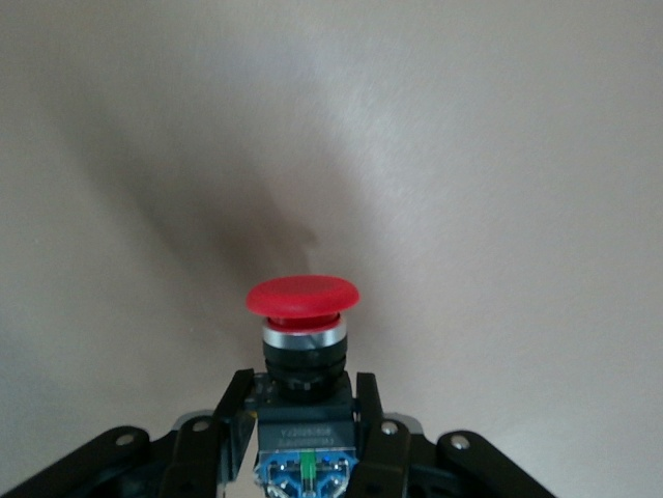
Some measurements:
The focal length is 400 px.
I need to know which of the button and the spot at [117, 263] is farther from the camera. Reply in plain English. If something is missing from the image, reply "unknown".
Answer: The spot at [117, 263] is further away.
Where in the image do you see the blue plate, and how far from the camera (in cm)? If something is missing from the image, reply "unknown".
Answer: unknown
